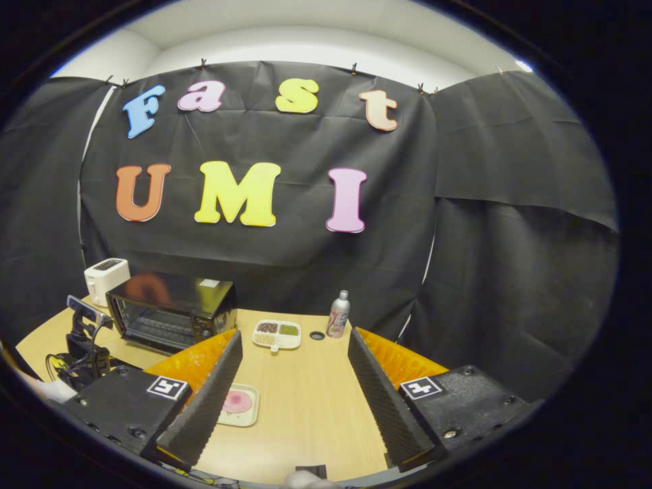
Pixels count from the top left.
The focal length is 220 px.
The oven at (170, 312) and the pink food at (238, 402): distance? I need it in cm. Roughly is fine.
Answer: about 30 cm
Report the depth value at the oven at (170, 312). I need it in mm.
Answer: about 392 mm
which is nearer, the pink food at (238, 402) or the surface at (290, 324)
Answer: the pink food at (238, 402)
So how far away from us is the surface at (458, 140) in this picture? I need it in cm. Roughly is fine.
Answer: about 70 cm
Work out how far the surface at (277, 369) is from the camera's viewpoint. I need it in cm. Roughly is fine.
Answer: about 50 cm
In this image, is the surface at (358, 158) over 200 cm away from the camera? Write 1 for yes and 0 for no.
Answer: 0
